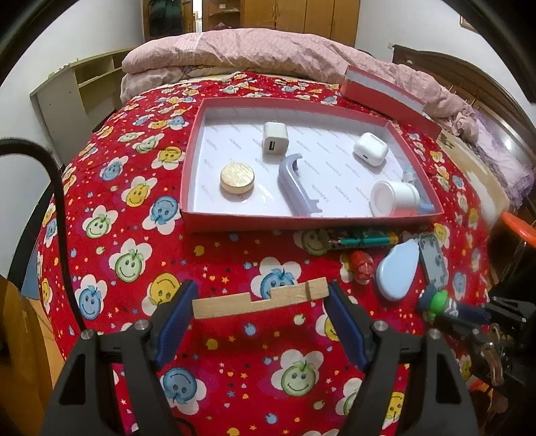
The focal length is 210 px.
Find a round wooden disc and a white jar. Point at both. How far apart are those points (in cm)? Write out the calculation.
Round wooden disc: pixel (237, 177), depth ≈ 17.7 cm
White jar: pixel (395, 198), depth ≈ 15.4 cm
Offset in the image plane ≈ 14.4 cm
Depth offset = 17.7 − 15.4 = 2.3 cm
Total distance = √(offset in the image plane² + depth offset²) = √(14.4² + 2.3²) = 14.6 cm
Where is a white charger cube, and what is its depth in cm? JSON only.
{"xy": [275, 138], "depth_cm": 19.1}
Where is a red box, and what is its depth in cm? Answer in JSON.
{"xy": [300, 223], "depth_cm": 15.1}
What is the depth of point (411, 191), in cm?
16.0
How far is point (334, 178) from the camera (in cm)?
20.5
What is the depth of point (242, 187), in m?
0.17
